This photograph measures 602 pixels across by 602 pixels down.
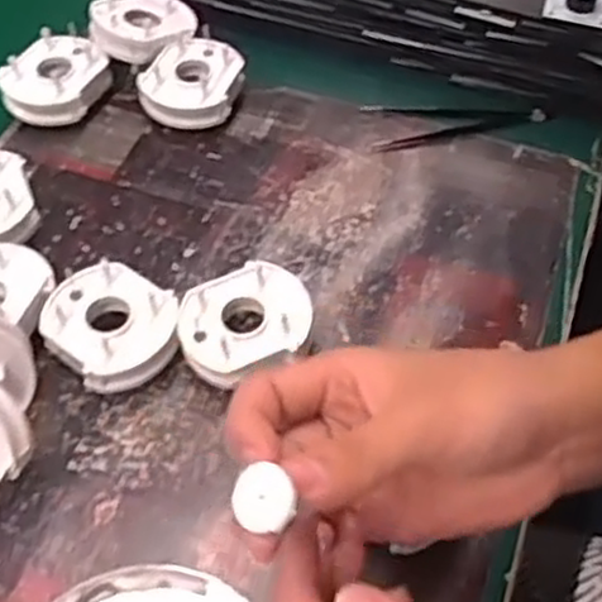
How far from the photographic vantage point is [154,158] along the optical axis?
587 mm

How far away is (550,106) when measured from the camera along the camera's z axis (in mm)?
603

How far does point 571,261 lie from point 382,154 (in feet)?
0.469

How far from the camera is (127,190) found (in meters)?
0.568

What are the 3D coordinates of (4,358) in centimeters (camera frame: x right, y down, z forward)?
(-14.7, 2.8, 45.3)

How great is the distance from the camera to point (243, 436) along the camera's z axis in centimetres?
29.8

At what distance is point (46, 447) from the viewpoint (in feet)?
1.553

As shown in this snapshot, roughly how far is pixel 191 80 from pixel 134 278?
173 millimetres

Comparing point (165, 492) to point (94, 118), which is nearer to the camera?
point (165, 492)

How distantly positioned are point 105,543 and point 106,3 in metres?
0.373

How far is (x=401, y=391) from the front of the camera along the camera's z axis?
316 millimetres

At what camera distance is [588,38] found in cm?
56.4

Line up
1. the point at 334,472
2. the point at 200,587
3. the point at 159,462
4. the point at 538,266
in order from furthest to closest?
the point at 538,266 → the point at 159,462 → the point at 200,587 → the point at 334,472

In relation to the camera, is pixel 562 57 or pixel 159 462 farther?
pixel 562 57

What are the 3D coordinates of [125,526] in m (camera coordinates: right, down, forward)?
(-0.085, 0.109, 0.446)

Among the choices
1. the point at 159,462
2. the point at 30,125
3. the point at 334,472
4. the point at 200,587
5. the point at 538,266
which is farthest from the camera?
the point at 30,125

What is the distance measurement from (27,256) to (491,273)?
0.884 feet

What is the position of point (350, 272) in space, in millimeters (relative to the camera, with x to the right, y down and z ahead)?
(30, -17, 530)

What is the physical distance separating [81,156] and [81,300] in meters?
0.139

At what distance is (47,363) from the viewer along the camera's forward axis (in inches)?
19.49

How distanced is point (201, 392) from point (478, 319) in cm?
16.3

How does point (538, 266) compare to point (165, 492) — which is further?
point (538, 266)

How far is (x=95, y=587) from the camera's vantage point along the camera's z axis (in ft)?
1.387
